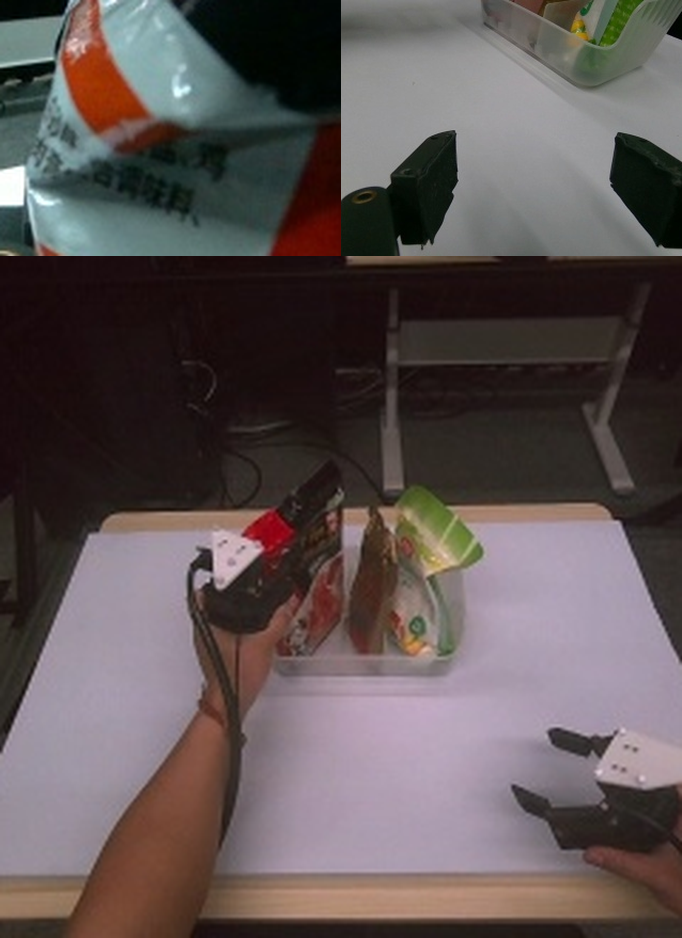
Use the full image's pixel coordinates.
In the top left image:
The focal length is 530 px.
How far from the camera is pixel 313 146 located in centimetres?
5.1

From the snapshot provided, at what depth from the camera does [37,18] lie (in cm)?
179.6

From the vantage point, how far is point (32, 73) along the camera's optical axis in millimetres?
2074

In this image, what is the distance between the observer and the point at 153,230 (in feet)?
0.190

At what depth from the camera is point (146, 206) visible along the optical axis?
0.058m

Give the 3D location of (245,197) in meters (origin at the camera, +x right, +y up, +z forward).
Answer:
(0.007, -0.007, 0.054)

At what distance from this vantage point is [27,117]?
6.100 ft

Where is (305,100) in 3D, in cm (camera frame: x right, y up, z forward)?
(1.2, 0.2, 5.0)

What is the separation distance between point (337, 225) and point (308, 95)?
0.041ft

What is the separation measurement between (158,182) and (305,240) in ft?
0.050

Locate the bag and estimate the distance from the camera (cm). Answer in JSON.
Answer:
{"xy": [269, 158], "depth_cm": 5.2}

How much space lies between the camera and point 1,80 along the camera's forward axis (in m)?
1.996

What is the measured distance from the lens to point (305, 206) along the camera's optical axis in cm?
5.2
